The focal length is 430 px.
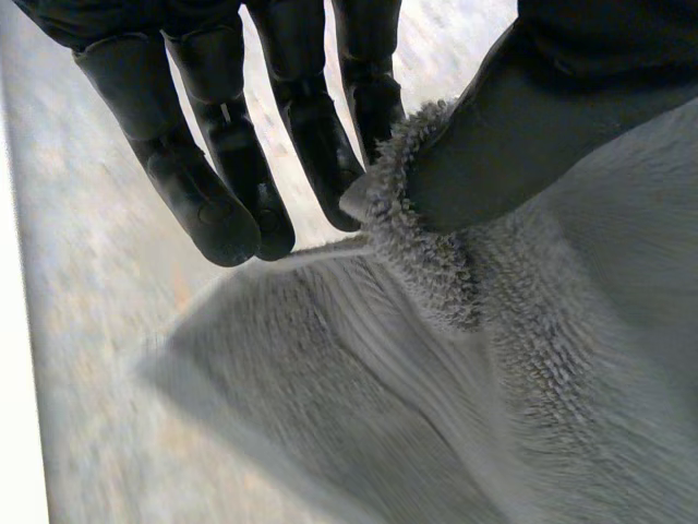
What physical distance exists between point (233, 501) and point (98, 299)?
35.1 centimetres

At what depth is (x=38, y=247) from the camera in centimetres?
66.2

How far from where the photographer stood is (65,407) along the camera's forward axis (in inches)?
23.41

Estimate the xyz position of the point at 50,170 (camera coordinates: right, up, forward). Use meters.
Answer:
(-0.493, 0.156, 0.699)

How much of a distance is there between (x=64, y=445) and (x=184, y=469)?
0.172m

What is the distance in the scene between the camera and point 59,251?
25.95 inches

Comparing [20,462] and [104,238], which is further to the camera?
[104,238]

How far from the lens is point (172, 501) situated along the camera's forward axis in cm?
55.7

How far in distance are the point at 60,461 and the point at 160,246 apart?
1.058 feet

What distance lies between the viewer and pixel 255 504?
21.80 inches

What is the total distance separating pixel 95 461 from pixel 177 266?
11.21 inches

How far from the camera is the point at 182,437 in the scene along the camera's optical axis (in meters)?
0.579

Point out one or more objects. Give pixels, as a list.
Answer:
- towel (525, 359)

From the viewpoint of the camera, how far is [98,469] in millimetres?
571

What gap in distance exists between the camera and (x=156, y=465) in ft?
1.870

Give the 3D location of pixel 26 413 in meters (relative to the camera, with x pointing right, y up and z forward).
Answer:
(-0.434, -0.198, 0.570)
